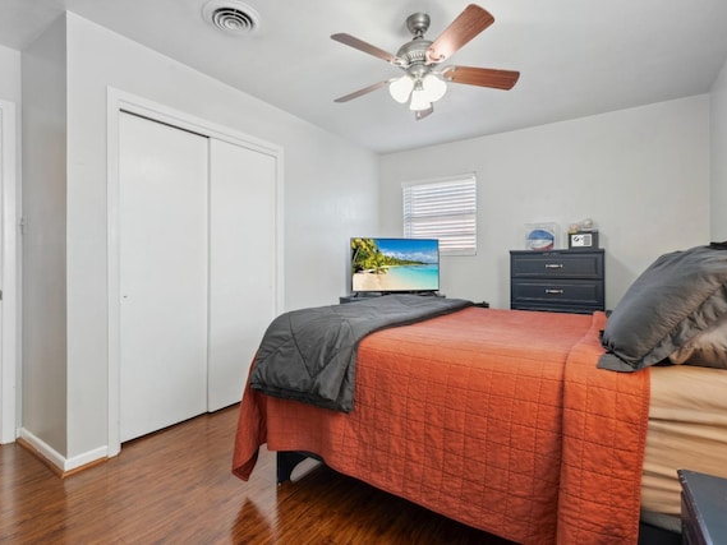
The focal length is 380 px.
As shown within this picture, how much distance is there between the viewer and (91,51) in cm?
219

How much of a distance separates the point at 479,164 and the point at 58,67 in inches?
142

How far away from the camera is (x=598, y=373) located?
107cm

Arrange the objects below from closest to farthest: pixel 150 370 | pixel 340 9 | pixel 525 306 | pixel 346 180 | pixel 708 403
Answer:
1. pixel 708 403
2. pixel 340 9
3. pixel 150 370
4. pixel 525 306
5. pixel 346 180

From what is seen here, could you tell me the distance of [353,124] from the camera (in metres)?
3.79

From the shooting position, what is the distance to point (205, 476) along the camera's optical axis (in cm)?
202

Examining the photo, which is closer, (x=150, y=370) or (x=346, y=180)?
(x=150, y=370)

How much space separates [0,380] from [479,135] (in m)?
4.48

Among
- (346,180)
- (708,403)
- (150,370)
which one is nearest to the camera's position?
(708,403)

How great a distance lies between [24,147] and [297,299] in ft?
7.18

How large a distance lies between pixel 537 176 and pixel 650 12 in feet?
6.00

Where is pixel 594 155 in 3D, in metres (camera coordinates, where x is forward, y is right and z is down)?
(3.54, 2.18, -1.11)

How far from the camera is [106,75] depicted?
7.41 feet

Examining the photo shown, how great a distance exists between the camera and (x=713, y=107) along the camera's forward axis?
294cm

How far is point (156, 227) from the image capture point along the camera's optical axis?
101 inches

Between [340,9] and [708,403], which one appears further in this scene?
[340,9]

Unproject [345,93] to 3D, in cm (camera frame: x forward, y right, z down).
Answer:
(313, -15, -147)

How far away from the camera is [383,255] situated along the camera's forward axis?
4086 millimetres

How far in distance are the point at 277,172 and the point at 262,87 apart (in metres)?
0.70

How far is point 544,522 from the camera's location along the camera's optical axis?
114 centimetres

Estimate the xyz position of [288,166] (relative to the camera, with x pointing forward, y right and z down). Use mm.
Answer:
(3524, -696, -982)

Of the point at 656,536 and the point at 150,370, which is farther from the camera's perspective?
the point at 150,370

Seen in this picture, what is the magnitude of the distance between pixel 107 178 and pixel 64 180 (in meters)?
0.21
